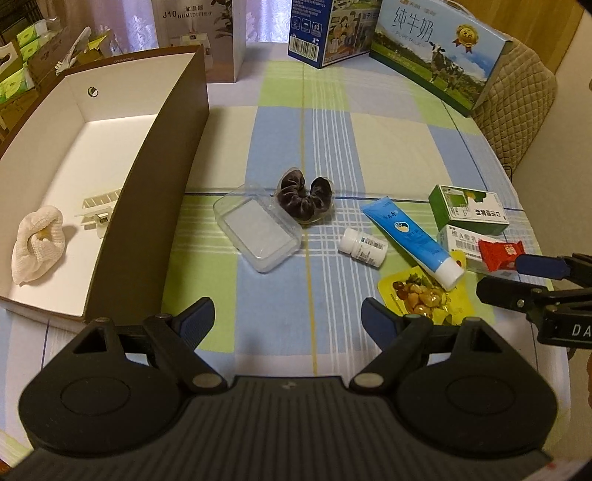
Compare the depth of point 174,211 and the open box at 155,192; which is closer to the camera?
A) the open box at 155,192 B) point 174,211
A) the open box at 155,192
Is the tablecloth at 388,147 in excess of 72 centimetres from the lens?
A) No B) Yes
A) No
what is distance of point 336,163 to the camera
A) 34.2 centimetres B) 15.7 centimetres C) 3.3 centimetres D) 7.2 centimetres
A) 34.2 centimetres
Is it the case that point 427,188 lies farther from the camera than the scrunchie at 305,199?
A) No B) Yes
B) Yes
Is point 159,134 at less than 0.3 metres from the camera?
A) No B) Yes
B) Yes
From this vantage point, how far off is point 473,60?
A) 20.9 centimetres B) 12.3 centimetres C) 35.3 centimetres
C) 35.3 centimetres
